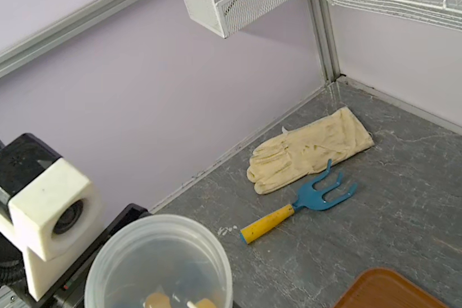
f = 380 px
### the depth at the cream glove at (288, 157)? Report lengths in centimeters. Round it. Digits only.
76

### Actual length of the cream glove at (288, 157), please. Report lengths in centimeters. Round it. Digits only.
25

